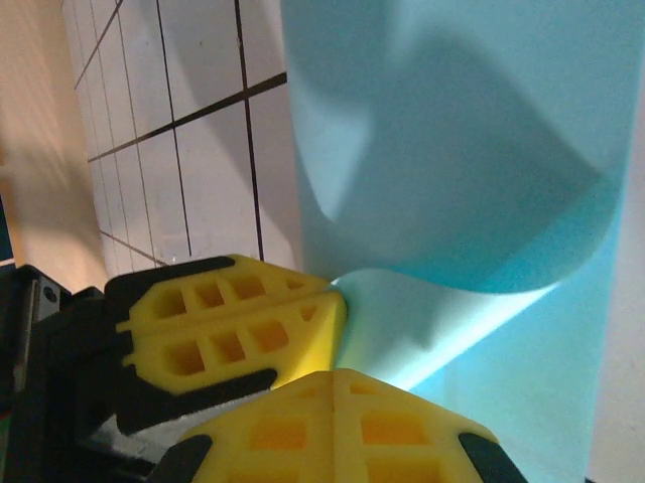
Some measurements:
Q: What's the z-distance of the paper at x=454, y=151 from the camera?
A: 9.2cm
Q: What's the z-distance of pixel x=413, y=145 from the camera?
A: 10.1cm
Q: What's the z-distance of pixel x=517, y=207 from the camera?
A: 8.3cm
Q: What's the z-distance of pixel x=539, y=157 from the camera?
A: 7.7cm
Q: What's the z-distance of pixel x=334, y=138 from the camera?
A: 12.6cm
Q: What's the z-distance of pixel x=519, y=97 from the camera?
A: 7.8cm
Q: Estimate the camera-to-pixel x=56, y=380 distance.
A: 10.4cm
